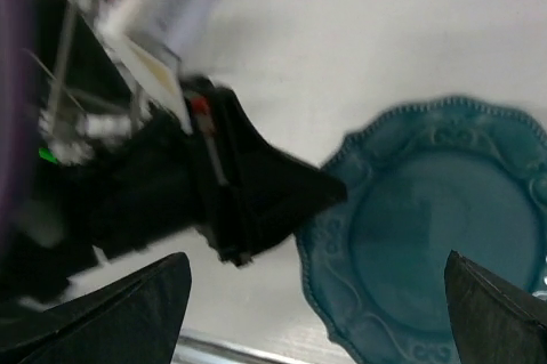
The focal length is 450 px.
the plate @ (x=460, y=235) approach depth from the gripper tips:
0.12 meters.
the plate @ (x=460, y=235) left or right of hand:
Right.
